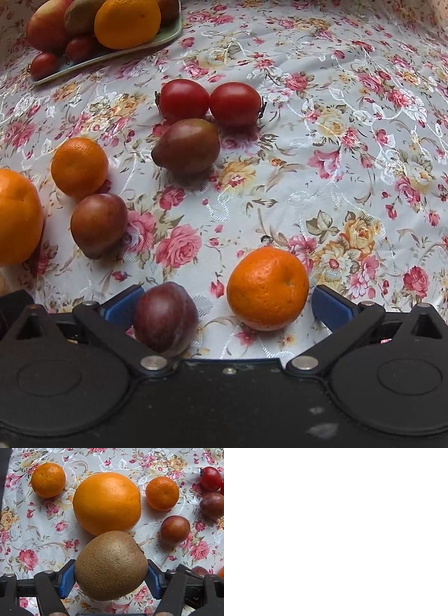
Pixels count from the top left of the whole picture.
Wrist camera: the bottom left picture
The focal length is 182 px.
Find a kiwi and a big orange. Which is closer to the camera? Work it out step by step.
Kiwi: at (111, 565), depth ≈ 11.0 cm
Big orange: at (106, 503), depth ≈ 15.8 cm
Depths: 11.0 < 15.8
Closer to the camera: kiwi
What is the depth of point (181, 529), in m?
0.19
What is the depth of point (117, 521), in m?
0.16
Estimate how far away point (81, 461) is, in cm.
23.5
